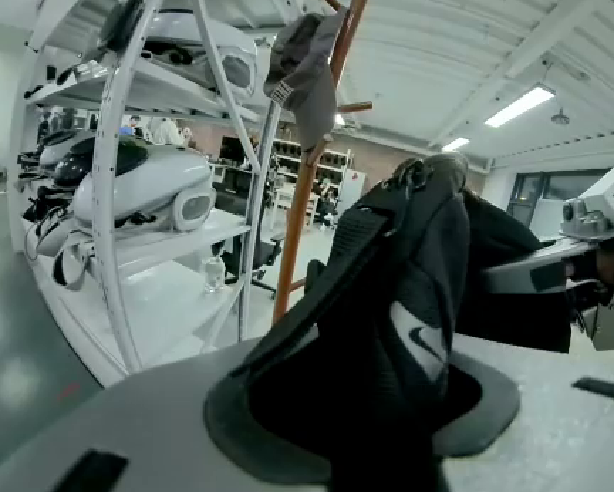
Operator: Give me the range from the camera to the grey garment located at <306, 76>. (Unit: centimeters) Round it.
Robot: 29 cm from the camera.
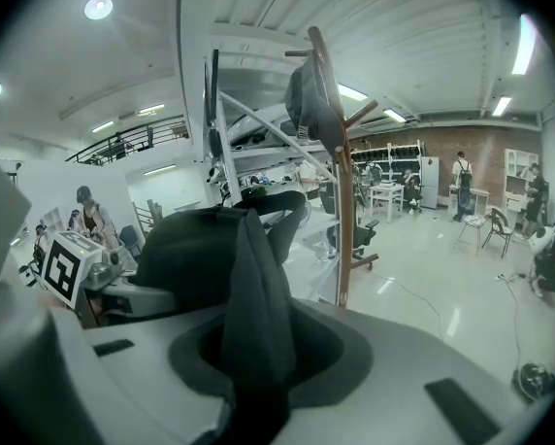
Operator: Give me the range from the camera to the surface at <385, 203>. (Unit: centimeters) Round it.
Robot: 323 cm from the camera.
